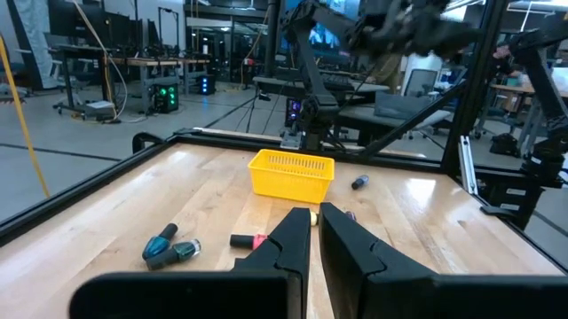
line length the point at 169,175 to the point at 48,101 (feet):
17.6
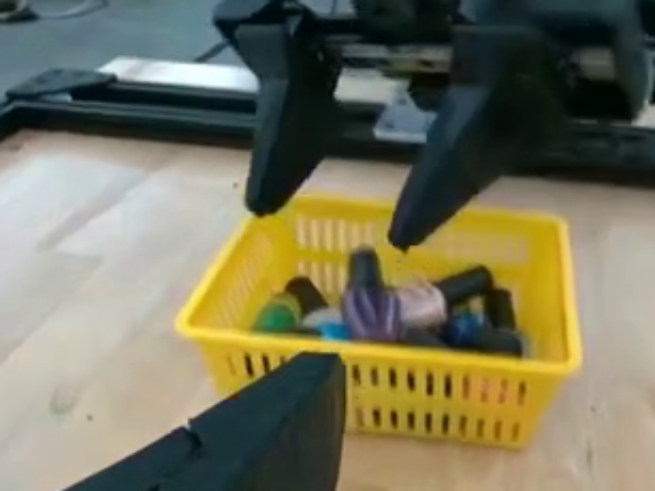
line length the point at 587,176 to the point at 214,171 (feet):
0.9
